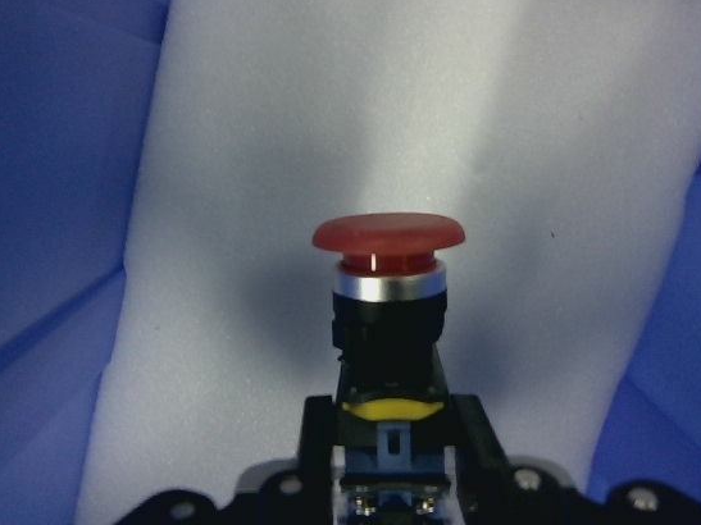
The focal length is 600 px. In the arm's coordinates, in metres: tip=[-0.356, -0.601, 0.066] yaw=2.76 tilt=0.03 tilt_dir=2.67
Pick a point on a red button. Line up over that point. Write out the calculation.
Red button: at (379, 243)
Going straight down, the gripper lands at: (391, 432)
Gap right in the image: about -0.002 m
Gap up in the image: about 0.052 m
Image right, in the arm's axes = (cos(yaw), sin(yaw)) = (cos(2.76), sin(2.76)) = (-0.928, 0.372)
Image up, in the arm's axes = (-sin(yaw), cos(yaw)) = (-0.372, -0.928)
Move = gap right * image right + gap up * image up = -0.002 * (-0.928, 0.372) + 0.052 * (-0.372, -0.928) = (-0.017, -0.049) m
New position = tip + move = (-0.356, -0.601) + (-0.017, -0.049) = (-0.373, -0.650) m
Length of the move = sqrt((-0.017)^2 + (-0.049)^2) = 0.052 m
Lined up before moving (within 0.02 m)? 0.052 >= 0.02, so no
